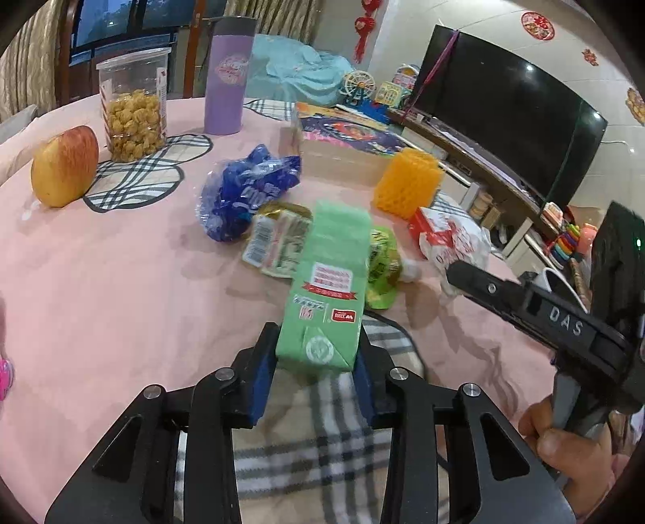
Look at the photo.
the crumpled blue plastic bag seen at (246, 194) depth beyond the green rectangular drink carton seen at (329, 290): 51 mm
camera-to-yellow-and-white snack wrapper seen at (278, 240) distance: 163 mm
farthest of the pink tablecloth seen at (121, 290) and the flattened lime-green foil pouch seen at (383, 270): the flattened lime-green foil pouch
camera-to-purple tumbler seen at (228, 85) distance: 270 mm
depth at the point at (467, 120): 1071 mm
depth reading for the point at (450, 162): 1212 mm
nearer the camera, the point at (458, 188) or the point at (230, 302): the point at (230, 302)
